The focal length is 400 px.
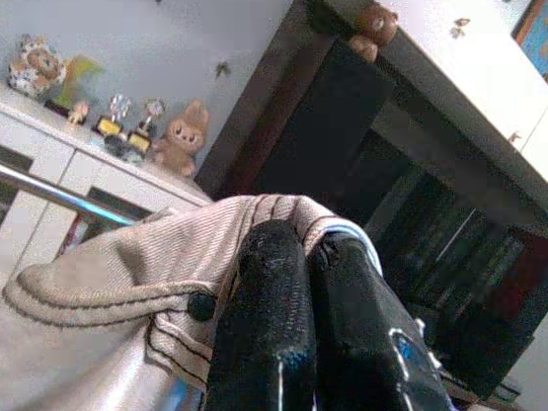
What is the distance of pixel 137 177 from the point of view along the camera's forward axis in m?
0.925

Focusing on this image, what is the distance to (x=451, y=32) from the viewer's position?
1197 millimetres

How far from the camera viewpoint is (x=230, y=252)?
100 mm

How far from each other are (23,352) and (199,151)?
1.143 m

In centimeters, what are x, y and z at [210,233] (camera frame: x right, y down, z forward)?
(-1.7, 0.8, 10.5)

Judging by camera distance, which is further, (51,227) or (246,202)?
(51,227)

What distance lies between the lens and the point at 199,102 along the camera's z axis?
115.9cm

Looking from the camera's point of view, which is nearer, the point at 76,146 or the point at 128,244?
the point at 128,244

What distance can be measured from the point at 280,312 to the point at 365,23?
1.159m

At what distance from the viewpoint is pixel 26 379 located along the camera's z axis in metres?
0.100

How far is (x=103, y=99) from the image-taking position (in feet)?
3.427

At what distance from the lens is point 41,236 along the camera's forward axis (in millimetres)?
888

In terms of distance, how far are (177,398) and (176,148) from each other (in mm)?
1090

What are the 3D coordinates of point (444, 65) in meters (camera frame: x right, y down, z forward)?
(0.525, -0.429, 1.227)

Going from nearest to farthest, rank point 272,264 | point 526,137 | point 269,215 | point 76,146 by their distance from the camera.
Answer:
point 272,264
point 269,215
point 76,146
point 526,137

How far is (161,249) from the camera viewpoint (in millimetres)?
103

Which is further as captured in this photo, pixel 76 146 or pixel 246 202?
pixel 76 146

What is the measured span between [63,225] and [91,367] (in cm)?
92.0

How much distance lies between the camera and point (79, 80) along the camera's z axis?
1.012 metres

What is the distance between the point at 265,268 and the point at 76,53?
114.3 cm

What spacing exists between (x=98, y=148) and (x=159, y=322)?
0.883 meters

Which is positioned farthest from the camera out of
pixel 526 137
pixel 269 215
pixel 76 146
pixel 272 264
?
pixel 526 137

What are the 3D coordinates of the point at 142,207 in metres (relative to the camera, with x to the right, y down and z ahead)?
(-0.318, 0.007, 0.963)
